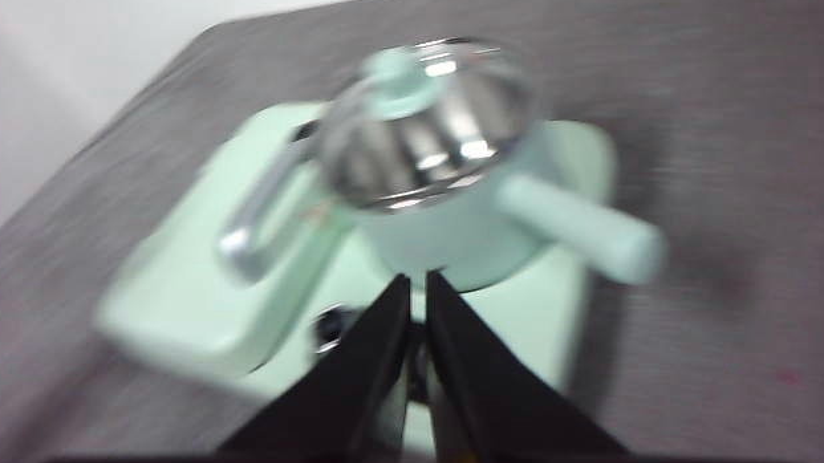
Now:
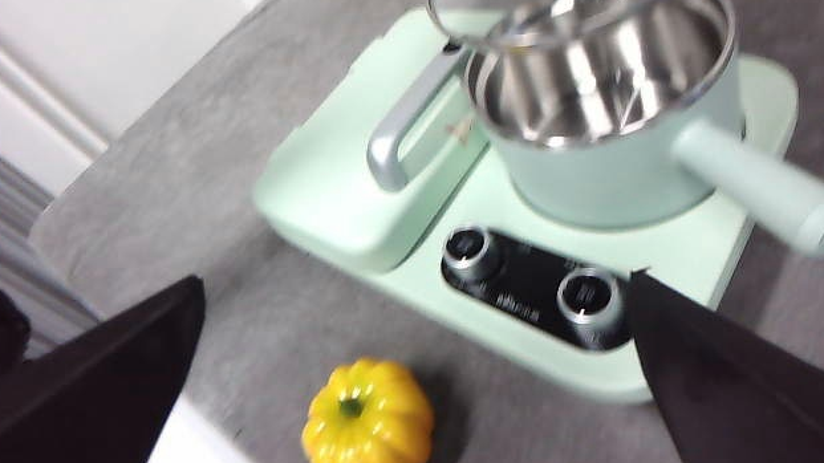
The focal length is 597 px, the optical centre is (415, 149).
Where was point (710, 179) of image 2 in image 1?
[539, 227]
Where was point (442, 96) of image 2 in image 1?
[297, 182]
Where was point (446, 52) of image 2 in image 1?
[297, 141]
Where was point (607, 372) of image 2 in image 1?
hidden
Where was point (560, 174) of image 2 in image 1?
[410, 239]
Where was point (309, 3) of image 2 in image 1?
[163, 115]
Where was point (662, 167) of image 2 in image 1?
[499, 219]
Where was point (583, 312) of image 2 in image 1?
hidden
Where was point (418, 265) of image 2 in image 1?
[284, 359]
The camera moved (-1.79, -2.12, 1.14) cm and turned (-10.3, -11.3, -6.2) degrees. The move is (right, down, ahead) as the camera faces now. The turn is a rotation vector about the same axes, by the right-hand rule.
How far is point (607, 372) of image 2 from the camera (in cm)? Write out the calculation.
In image 1: hidden, so can't triangulate
Depth by eye ≈ 31.2 cm
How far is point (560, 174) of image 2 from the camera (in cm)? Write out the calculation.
In image 1: (410, 239)
Lens distortion: small
Without the rotation = (410, 239) rotated by (10.3, 11.3, 6.2) degrees = (525, 137)
Shift in y = 137 - 174 = -37 px
Pixels from centre = 137 - 149 = -12 px
Depth = (focal length × move down - pixels from centre × move ahead) / shift = (597 × (-2.12) - (-12) × 1.14) / (-37) = (-1265.64 - (-13.68)) / (-37) = -1251.96 / (-37) = 33.8 cm
